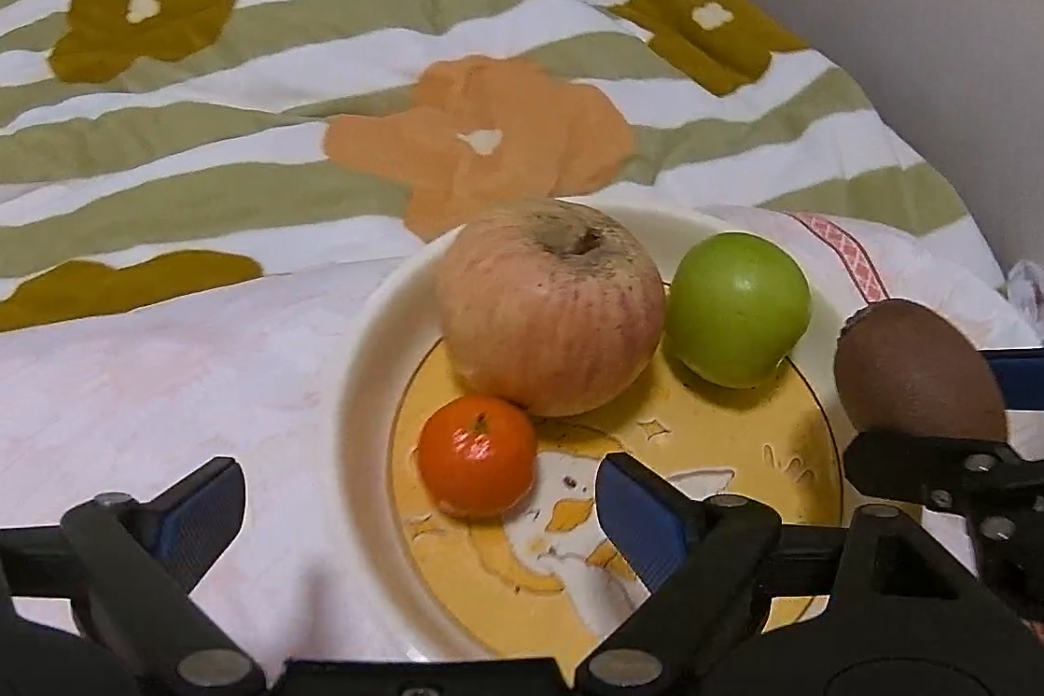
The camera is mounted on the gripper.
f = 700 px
[request] If the large reddish apple near (550, 307) were nudged slightly leftward in the image, would it get farther sideways from the green apple near (739, 309)?
[reply] Yes.
[request] If the picture were gradually cropped from its left side, which of the green apple near (739, 309) or the large reddish apple near (550, 307) would survive longer?
[reply] The green apple.
